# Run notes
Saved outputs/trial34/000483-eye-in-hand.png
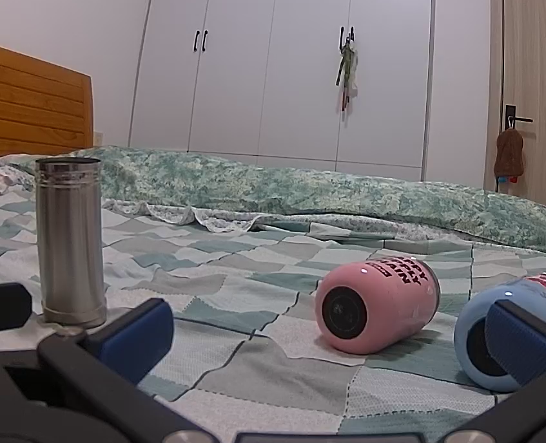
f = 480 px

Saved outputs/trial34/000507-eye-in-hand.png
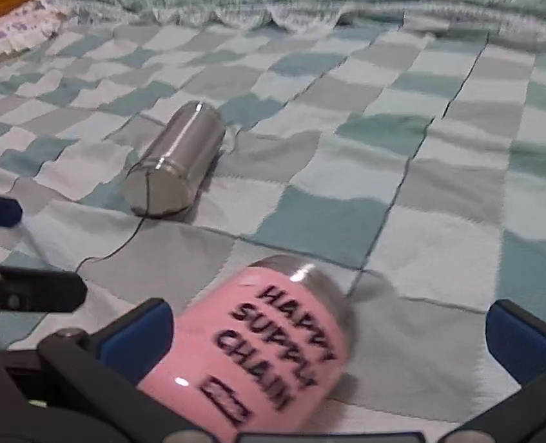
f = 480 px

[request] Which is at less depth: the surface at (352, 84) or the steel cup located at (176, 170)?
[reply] steel cup located at (176, 170)
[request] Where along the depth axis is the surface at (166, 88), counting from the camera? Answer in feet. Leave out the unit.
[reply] 2.3
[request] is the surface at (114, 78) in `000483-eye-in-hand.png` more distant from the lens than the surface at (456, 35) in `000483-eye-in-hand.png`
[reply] yes
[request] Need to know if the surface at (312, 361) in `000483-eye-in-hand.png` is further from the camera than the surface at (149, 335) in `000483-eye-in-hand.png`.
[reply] yes
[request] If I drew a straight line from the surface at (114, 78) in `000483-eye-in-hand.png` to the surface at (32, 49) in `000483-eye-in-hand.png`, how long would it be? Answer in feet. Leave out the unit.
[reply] 2.2
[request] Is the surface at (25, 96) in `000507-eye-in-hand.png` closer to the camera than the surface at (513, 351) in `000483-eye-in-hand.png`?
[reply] no
